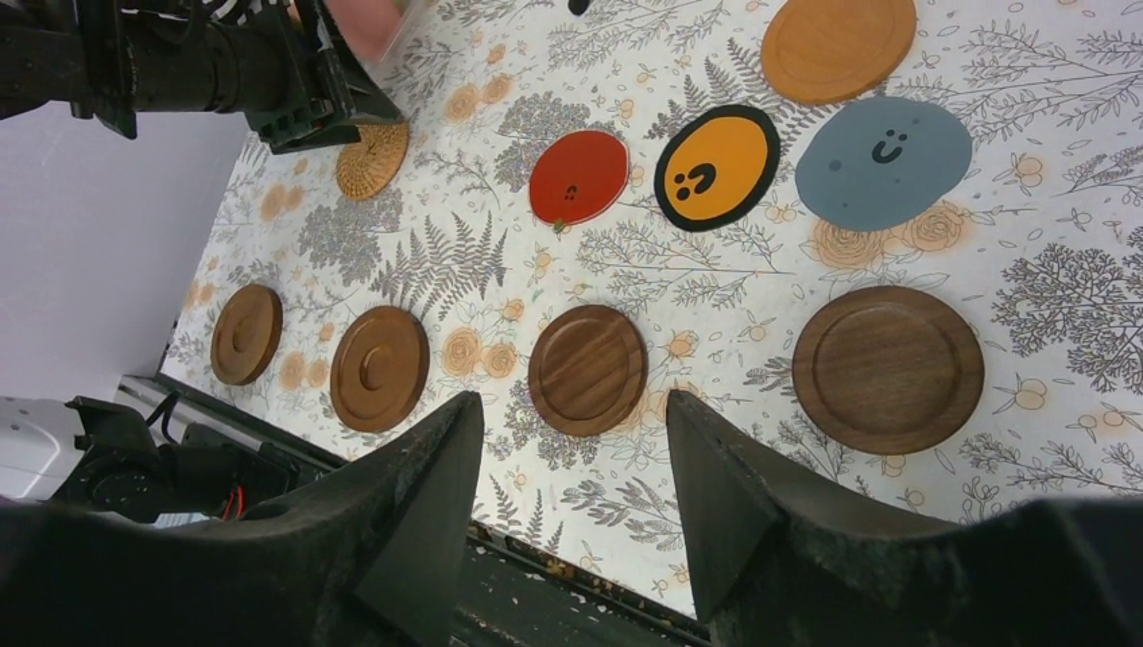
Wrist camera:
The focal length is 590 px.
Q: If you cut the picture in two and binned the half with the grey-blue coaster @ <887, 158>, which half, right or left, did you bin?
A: right
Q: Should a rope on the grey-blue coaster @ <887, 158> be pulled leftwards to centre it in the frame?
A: yes
